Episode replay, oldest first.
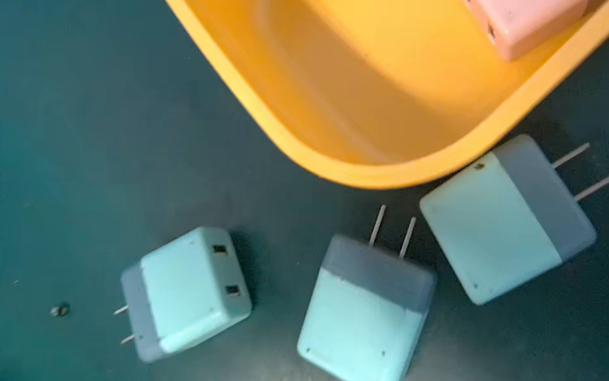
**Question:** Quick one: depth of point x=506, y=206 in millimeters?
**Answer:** 145 mm from the camera.

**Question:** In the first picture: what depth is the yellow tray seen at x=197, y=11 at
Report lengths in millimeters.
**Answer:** It's 161 mm away.

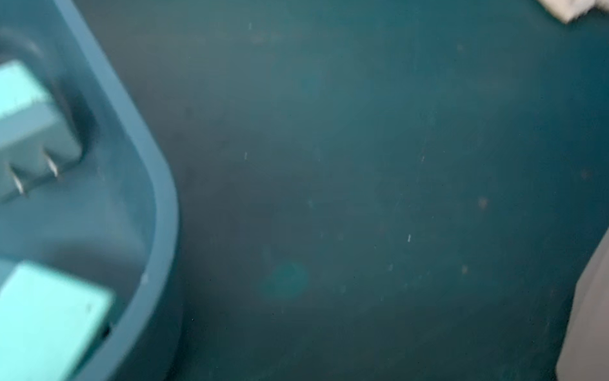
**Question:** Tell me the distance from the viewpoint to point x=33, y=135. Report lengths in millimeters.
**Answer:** Close to 189 mm.

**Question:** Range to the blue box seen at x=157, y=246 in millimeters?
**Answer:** Close to 120 mm.

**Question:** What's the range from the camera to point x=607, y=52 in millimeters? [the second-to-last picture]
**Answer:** 162 mm, roughly.

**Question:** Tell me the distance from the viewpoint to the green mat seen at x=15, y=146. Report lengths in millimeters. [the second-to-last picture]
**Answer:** The green mat seen at x=15, y=146 sits about 282 mm away.

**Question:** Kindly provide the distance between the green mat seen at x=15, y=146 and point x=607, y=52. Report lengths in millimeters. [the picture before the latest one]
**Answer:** 322 mm or so.

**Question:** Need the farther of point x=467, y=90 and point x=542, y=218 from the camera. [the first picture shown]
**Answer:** Point x=467, y=90 is further.

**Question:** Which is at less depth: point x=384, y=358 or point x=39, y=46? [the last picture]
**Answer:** The nearer one is point x=384, y=358.

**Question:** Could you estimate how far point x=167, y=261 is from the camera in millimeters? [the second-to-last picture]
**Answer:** Looks like 193 mm.

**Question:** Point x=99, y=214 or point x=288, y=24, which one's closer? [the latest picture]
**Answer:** Looks like point x=99, y=214.

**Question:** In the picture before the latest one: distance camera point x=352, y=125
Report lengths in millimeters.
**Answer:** 193 mm.

